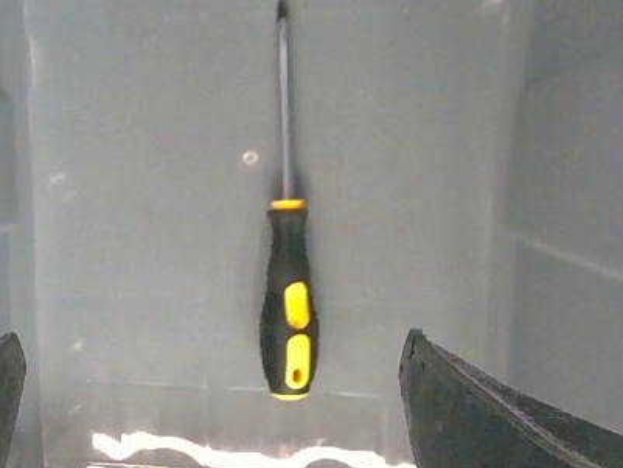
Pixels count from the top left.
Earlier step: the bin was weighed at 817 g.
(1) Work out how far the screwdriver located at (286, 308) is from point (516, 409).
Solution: 23.5 cm
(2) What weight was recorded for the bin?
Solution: The recorded weight was 817 g.
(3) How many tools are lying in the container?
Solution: There is one tool lying in the container.
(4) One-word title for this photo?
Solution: Screwdriver
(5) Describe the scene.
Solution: A screwdriver with a black and yellow handle lies on the floor of a grey plastic bin, its tip pointing toward the top of the view. Dark gripper fingers show at the lower left and lower right, and bright light reflects along the bottom edge.
